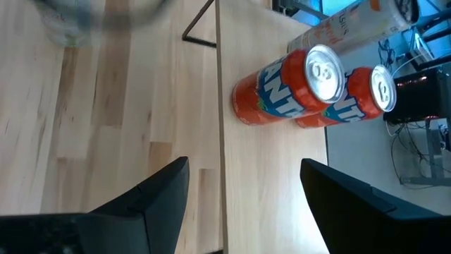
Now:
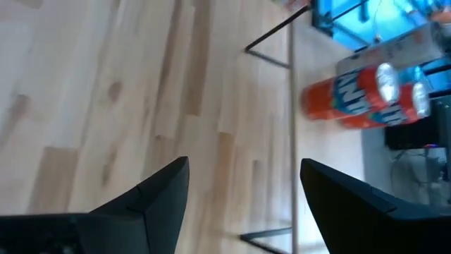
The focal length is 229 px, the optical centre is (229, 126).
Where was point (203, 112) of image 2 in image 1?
[126, 120]
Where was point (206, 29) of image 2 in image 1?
[124, 16]
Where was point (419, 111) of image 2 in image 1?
[381, 103]
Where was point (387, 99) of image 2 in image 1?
[324, 97]
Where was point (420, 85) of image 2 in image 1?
[381, 69]
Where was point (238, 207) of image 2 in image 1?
[182, 228]
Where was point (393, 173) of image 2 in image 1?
[393, 148]
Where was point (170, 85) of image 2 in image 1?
[76, 91]
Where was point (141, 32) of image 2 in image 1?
[24, 27]
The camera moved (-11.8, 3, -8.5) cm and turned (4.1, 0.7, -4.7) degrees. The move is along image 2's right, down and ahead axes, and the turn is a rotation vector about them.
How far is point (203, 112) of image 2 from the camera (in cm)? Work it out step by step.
Match in image 1: (126, 120)
Lens distortion: small
Corrected for the turn = (126, 120) rotated by (-4.1, -0.7, 4.7) degrees = (123, 128)
Disparity in x = 123 - 203 = -80 px
Pixels from centre = 123 - 229 = -106 px
Depth = (focal length * move right - pixels from centre * move ahead) / disparity = (229 * (-11.8) - (-106) * (-8.5)) / (-80) = (-2702.2 - 901) / (-80) = -3603.2 / (-80) = 45.0 cm
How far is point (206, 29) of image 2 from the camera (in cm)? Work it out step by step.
Match in image 1: (124, 16)
Lens distortion: small
Corrected for the turn = (124, 16) rotated by (-4.1, -0.7, 4.7) degrees = (133, 27)
Disparity in x = 133 - 206 = -73 px
Pixels from centre = 133 - 229 = -96 px
Depth = (focal length * move right - pixels from centre * move ahead) / disparity = (229 * (-11.8) - (-96) * (-8.5)) / (-73) = (-2702.2 - 816) / (-73) = -3518.2 / (-73) = 48.2 cm
